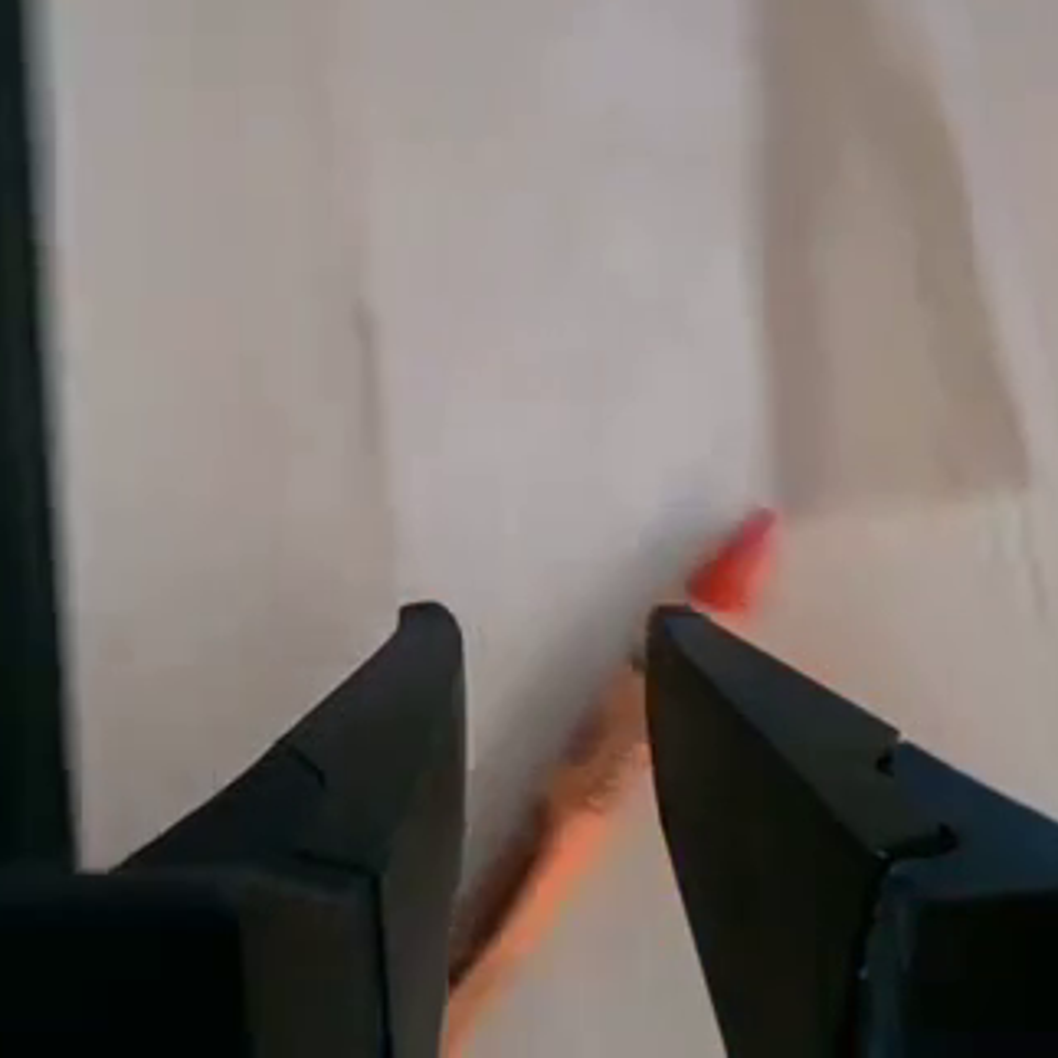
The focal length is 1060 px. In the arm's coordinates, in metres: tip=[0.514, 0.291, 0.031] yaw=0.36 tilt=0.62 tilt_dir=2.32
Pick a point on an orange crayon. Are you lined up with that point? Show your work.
Orange crayon: pixel (620, 738)
Going straight down, the gripper lands at: (607, 655)
Error right in the picture ≈ 0.002 m
Error up in the picture ≈ -0.010 m
Picture right, in the arm's axes = (cos(yaw), sin(yaw)) = (cos(0.36), sin(0.36)) = (0.936, 0.352)
Picture up, in the arm's axes = (-sin(yaw), cos(yaw)) = (-0.352, 0.936)
Move = error right × picture right + error up × picture up = 0.002 × (0.936, 0.352) + (-0.010) × (-0.352, 0.936) = (0.005, -0.009) m
Goal = tip + move = (0.514, 0.291) + (0.005, -0.009) = (0.519, 0.282) m
Length of the move = √(0.005² + (-0.009)²) = 0.010 m
Lined up (within 0.02 m)? 0.010 < 0.02, so yes
